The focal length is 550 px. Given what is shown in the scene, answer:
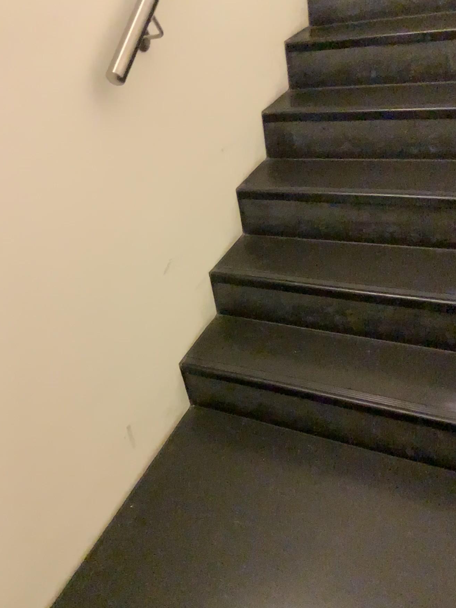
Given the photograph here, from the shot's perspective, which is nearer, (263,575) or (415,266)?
(263,575)

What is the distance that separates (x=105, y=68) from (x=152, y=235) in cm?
43

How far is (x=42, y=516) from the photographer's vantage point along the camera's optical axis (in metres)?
1.24

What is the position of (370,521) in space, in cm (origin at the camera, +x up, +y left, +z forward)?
(-53, -35, 135)

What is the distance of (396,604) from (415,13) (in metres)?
1.95

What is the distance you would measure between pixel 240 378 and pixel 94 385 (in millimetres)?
453

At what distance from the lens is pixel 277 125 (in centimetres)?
196

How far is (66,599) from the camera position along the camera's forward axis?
132cm

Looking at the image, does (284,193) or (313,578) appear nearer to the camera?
(313,578)

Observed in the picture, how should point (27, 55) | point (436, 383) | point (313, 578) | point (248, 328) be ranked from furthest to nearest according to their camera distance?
point (248, 328) > point (436, 383) > point (313, 578) > point (27, 55)

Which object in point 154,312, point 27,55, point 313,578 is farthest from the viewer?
point 154,312

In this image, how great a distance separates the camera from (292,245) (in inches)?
73.2

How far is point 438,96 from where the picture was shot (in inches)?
70.7

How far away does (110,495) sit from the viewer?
1.46 metres

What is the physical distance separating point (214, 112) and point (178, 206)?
0.34m

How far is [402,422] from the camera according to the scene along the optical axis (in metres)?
1.42

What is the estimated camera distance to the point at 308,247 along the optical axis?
1.83m

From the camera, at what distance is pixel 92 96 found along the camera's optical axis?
1.21 m

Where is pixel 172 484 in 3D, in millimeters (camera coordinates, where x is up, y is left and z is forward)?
(-508, 155, 1544)

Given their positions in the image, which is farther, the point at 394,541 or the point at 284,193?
the point at 284,193

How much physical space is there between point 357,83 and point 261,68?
36 centimetres

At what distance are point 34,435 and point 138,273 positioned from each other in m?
0.49

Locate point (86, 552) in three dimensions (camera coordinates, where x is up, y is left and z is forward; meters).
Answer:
(-0.63, 0.36, 1.39)
